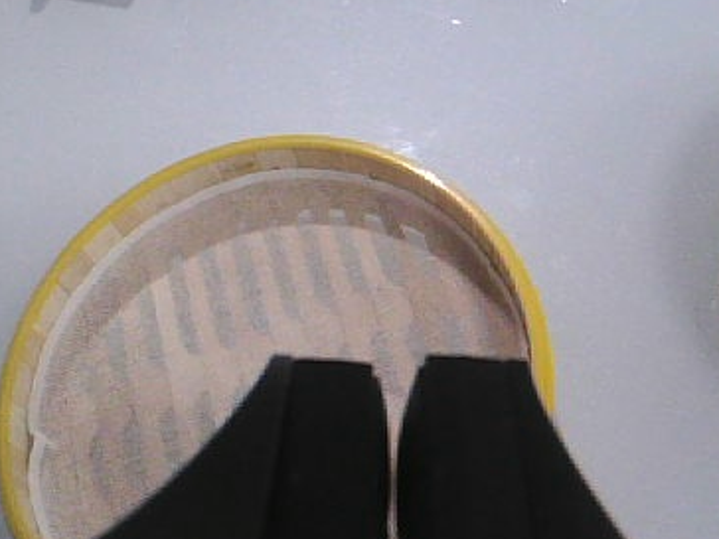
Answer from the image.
Find the depth of the spot at column 366, row 184. Use centimetres. Round it.

45

Looking at this photo, what's the depth of the spot at column 26, row 340, in centimetres? Round it.

41

How far is the spot at column 567, row 338 from where the picture was taken, in centimetres? Round it.

44

Camera-to-spot at column 672, row 58 range, in centimetres? Round it.

50

Tell me whether the spot at column 451, row 40 is closer to the camera than the spot at column 12, row 496. True or false?

false

Camera-to-spot at column 149, row 358 range, in centimetres? Round it.

44

Tell me the distance between the spot at column 366, row 184 and the spot at column 12, row 496. Use centimetres. Round it.

19

